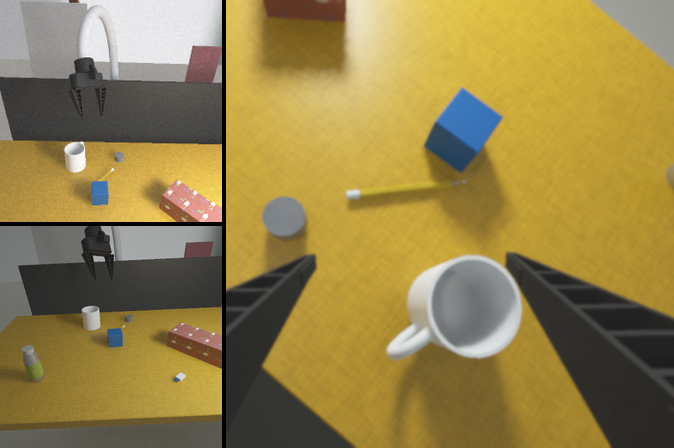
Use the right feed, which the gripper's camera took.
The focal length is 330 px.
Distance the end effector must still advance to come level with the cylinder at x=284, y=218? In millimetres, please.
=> 163 mm in the pointing direction.
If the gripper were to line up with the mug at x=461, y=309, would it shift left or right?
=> The mug at x=461, y=309? right.
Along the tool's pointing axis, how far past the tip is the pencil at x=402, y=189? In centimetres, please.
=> 21.4 cm ahead.
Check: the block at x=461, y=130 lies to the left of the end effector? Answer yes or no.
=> no
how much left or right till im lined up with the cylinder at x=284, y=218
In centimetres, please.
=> Just about 11.4 cm left.
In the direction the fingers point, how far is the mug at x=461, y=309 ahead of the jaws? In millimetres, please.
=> 169 mm from the fingertips.
